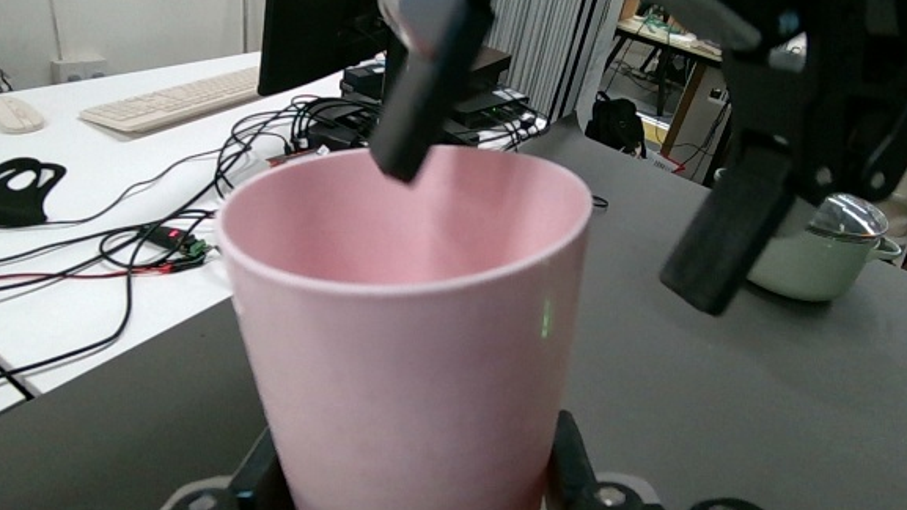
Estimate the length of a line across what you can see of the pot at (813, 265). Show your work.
Real size ~ 21.4 cm
Edge pixels: (769, 290), (881, 214)
Apparent size = sqrt((881 - 769)**2 + (290 - 214)**2) = 135 px
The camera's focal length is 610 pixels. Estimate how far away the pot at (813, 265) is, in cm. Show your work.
Distance from the camera = focal length * real size / apparent size = 610 * 21.4 / 135 = 96.7 cm
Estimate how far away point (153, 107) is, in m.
1.09
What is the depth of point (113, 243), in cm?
78.2
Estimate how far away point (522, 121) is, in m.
1.37
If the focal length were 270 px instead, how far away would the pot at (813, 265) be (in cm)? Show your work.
Distance from the camera = focal length * real size / apparent size = 270 * 21.4 / 135 = 42.8 cm
